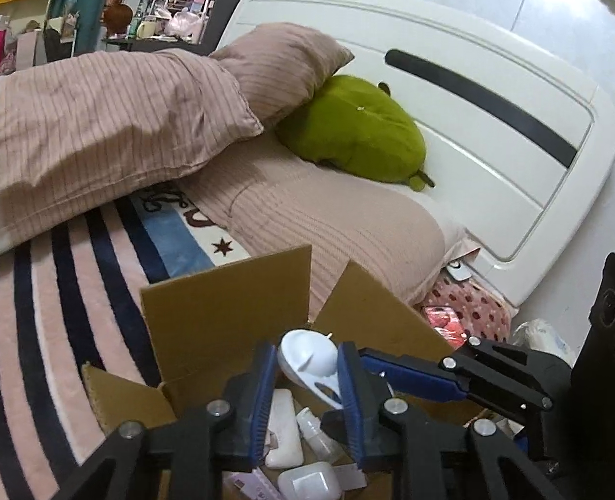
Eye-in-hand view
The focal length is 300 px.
how about the white headboard at (478, 129), is it farther than 1m from the camera
True or false? -> false
depth of the green plush at (356, 134)
Report lengths in meters. -> 0.553m
Say the depth of the white case at (308, 484). Report lengths in meters. -> 0.196m
Distance between the white case at (308, 484) and the surface at (429, 245) please
Report lengths in meters. -> 0.399m
In this image, which is closer: the surface at (429, 245) or the open cardboard box at (230, 314)? -> the open cardboard box at (230, 314)
Depth reading at the surface at (138, 317) (meters)? -> 0.307m
Which is closer to the camera if you compare the surface at (132, 243) and the surface at (306, 186)? -> the surface at (132, 243)
